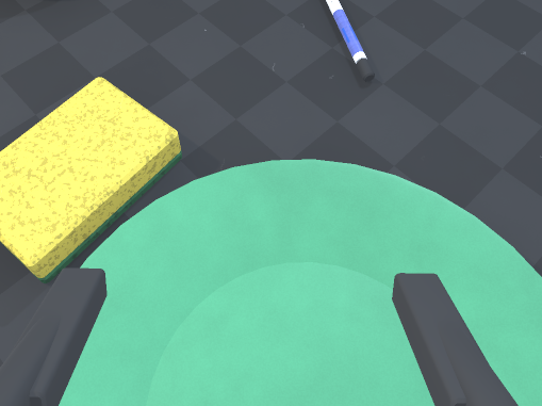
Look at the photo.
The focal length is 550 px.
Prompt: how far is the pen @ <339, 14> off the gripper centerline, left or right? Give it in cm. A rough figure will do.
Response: 6 cm right

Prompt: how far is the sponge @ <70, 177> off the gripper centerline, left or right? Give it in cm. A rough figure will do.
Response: 9 cm left

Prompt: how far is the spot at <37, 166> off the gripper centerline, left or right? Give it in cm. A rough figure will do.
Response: 11 cm left

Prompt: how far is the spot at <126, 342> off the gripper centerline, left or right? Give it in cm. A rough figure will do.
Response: 6 cm left

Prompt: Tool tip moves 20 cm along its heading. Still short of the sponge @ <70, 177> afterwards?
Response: no

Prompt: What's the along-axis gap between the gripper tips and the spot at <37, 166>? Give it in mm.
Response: approx. 150 mm

